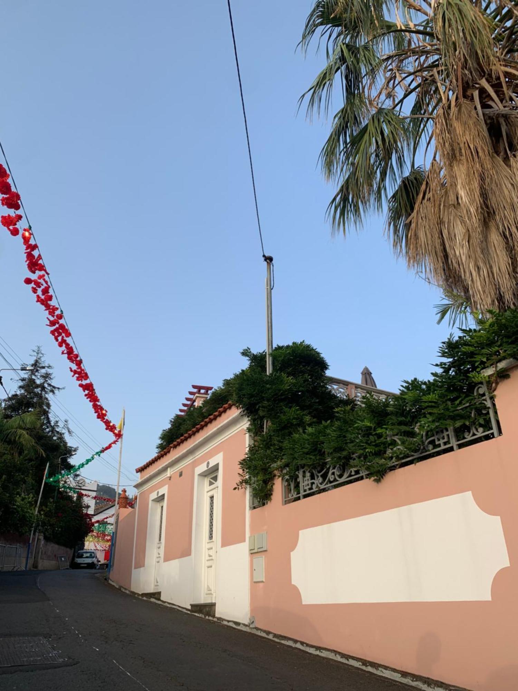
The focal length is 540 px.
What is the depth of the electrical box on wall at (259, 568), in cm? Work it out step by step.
Edges: (258, 556), (258, 582)
Physical size ≈ 39.7 cm
Size in the image = 582 - 556 = 26 px
Distance from the camera = focal length · physical size / size in the image = 540 · 39.7 / 26 = 824.5 cm
